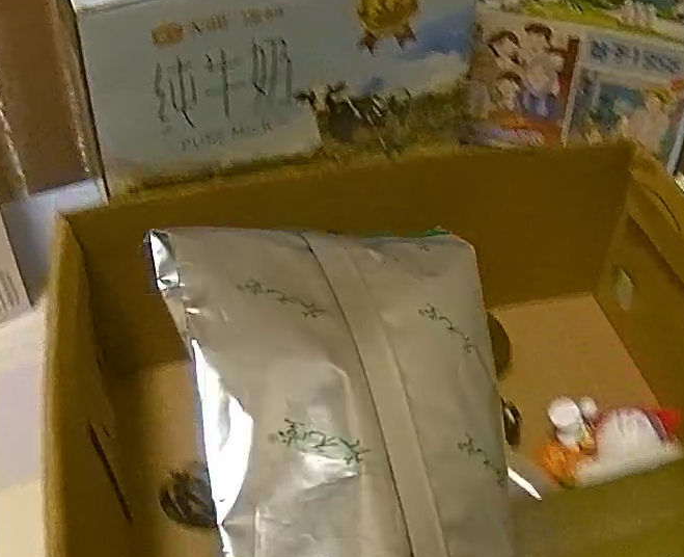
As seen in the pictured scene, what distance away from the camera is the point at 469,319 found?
0.14 m

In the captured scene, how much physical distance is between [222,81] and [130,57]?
63mm

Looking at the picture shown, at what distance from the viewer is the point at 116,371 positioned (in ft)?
1.49

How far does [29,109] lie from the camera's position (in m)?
1.37

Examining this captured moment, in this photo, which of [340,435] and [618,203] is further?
[618,203]

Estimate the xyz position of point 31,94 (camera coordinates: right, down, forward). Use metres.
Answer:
(-0.584, -0.361, 1.354)

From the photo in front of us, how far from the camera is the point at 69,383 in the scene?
0.31 m

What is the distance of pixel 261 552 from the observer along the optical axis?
0.11 m

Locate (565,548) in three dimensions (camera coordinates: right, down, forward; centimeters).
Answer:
(9.1, 10.9, 29.4)

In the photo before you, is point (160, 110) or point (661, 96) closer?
point (160, 110)

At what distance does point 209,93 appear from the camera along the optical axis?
18.76 inches

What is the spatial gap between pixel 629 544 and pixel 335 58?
13.77 inches

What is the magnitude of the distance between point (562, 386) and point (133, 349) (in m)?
0.26

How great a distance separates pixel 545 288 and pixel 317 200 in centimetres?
17.6

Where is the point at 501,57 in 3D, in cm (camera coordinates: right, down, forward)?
(12.4, -18.1, 60.0)

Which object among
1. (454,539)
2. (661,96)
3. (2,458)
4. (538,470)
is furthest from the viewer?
(661,96)

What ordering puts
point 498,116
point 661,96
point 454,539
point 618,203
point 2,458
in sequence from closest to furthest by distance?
point 454,539
point 2,458
point 618,203
point 661,96
point 498,116

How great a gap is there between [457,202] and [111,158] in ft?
0.71

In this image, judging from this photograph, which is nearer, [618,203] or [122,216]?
[122,216]

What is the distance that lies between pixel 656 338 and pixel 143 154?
338mm

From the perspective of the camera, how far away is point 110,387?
45.1cm

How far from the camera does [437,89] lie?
55.6 cm

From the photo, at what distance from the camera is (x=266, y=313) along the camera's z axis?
12.8 cm
